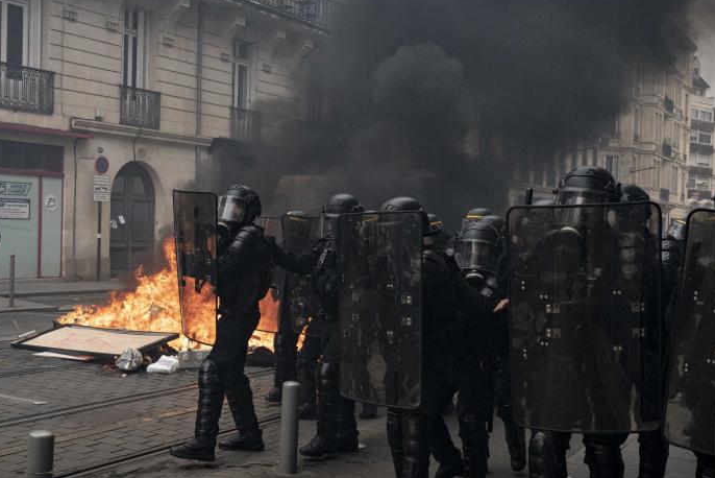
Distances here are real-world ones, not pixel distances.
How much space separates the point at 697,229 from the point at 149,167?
18913mm

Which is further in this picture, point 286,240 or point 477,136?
point 477,136

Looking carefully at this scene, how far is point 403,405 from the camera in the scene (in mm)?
4223

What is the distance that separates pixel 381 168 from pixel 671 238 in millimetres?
12503

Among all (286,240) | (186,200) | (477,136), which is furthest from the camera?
(477,136)

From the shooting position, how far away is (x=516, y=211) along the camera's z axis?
371cm

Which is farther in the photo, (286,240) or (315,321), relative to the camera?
(286,240)

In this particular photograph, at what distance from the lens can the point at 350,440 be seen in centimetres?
593

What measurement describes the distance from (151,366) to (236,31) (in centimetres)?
1622

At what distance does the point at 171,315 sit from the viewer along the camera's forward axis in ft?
34.1

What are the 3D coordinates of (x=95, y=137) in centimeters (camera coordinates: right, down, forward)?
(-594, -230, 1953)

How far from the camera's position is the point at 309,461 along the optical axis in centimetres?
562

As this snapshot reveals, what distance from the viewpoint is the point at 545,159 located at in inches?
843

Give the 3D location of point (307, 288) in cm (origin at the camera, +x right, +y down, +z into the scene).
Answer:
(-39, 39, 687)

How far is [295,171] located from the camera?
18359mm

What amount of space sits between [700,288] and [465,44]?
16911mm

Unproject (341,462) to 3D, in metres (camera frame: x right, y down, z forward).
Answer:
(-0.11, 1.45, 5.66)

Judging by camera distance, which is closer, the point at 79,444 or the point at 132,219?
the point at 79,444

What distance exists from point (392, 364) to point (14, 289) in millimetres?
12421

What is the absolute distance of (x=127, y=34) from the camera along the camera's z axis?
2067 cm

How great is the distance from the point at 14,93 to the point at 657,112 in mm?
39973

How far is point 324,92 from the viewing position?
70.9 feet

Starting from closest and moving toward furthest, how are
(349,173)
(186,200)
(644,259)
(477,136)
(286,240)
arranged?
(644,259) → (186,200) → (286,240) → (349,173) → (477,136)
